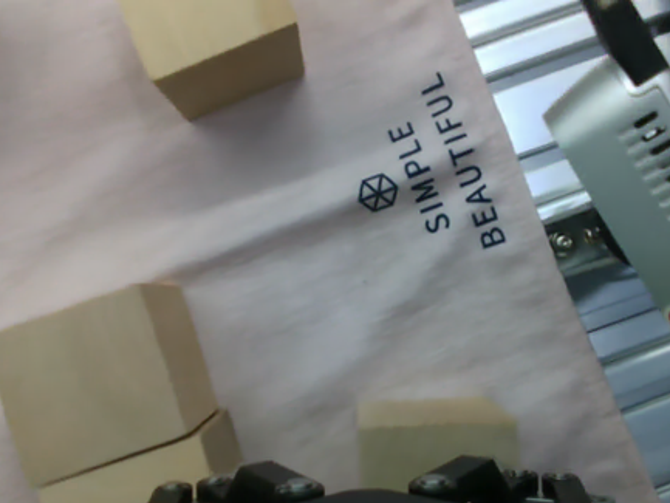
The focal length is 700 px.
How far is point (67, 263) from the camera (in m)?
0.31
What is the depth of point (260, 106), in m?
0.32
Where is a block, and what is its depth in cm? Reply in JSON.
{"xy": [217, 47], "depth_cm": 25.9}
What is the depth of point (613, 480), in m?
0.32
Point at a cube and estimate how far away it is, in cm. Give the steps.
Position in the image: (417, 434)
Edge pixels: (359, 447), (518, 441)
Apparent size = √((518 - 359)² + (447 - 441)²) = 159 px
True size ≈ 5.9 cm
Depth = focal length · true size / apparent size = 700 · 5.9 / 159 = 26.0 cm
